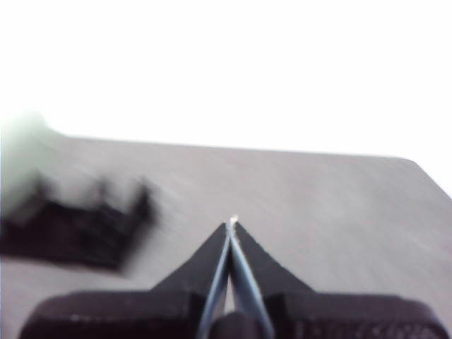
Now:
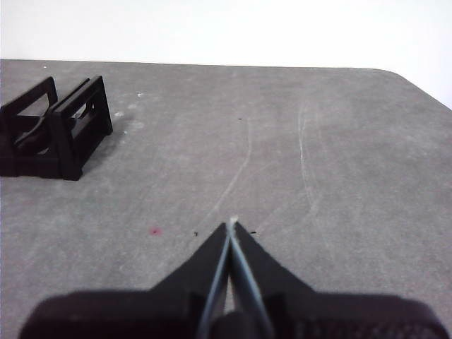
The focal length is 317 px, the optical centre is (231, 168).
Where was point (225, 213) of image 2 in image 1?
hidden
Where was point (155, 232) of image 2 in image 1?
hidden
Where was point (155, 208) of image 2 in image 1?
hidden
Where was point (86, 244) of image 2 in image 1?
out of view
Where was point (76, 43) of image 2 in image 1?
[134, 123]
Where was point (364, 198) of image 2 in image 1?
hidden
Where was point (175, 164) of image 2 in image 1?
hidden
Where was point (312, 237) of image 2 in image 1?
out of view
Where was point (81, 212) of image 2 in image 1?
hidden
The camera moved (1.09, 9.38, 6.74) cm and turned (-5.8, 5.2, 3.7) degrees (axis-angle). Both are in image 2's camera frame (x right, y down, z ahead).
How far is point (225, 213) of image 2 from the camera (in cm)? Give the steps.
Match in image 1: hidden, so can't triangulate
Depth by eye ≈ 31.0 cm
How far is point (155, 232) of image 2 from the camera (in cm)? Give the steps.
Match in image 1: hidden, so can't triangulate
Depth by eye ≈ 28.6 cm
